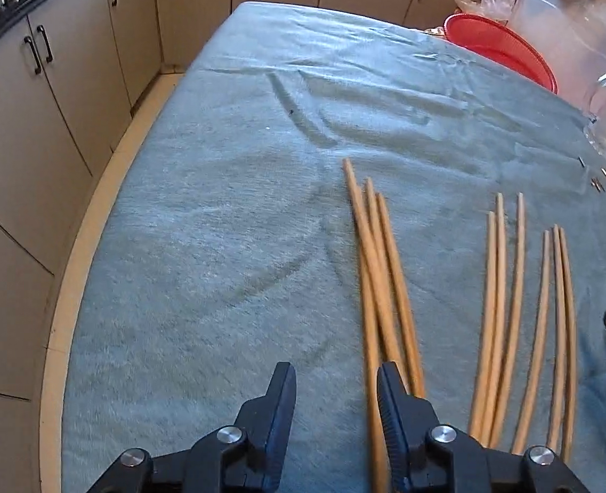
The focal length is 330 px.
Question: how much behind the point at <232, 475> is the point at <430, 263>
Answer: 0.15 meters

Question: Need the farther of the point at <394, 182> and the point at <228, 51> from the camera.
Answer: The point at <228, 51>

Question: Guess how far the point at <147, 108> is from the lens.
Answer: 1.30 meters

